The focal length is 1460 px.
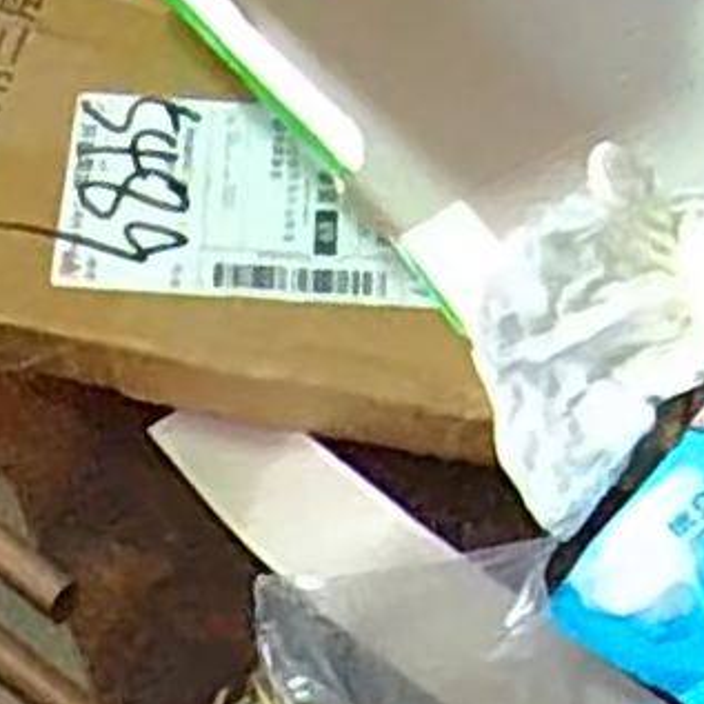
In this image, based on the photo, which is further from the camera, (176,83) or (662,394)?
(176,83)

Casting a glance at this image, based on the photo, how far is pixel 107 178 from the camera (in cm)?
47.3

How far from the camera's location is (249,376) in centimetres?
43.8

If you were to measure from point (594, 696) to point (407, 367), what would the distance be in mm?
111

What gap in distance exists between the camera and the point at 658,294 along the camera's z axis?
0.44 meters

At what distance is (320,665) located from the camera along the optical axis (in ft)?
1.34

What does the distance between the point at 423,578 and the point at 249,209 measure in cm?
13.1

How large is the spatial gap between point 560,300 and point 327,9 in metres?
0.16

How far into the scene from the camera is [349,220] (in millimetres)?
470

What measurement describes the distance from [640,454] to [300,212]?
13.2 centimetres

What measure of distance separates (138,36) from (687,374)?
22.0 cm

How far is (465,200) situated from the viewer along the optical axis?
45.8 cm

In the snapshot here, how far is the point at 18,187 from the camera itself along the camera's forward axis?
469mm

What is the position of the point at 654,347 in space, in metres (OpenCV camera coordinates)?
(0.089, -0.001, 0.435)

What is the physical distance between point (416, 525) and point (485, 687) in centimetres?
5.1

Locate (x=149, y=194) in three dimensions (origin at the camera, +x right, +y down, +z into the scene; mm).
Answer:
(-65, -51, 470)

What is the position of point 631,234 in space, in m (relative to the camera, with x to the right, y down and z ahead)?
(0.084, -0.035, 0.441)

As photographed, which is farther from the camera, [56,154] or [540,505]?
[56,154]

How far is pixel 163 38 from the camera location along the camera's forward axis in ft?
1.65

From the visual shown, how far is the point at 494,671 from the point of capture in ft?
1.39

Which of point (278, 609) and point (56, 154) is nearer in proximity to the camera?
point (278, 609)
